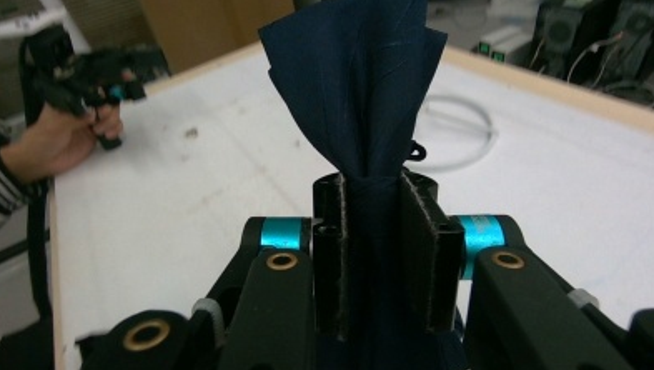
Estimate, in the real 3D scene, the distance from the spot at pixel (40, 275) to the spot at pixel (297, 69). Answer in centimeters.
Estimated: 65.1 centimeters.
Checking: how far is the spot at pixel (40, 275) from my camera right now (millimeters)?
559 millimeters from the camera.
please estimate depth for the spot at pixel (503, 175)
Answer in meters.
That's 0.322 meters.
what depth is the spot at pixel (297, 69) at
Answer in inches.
Its depth is about 4.0 inches.
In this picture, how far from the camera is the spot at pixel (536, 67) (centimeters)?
Close to 149.6 centimeters.
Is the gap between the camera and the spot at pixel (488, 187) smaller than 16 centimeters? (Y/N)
N
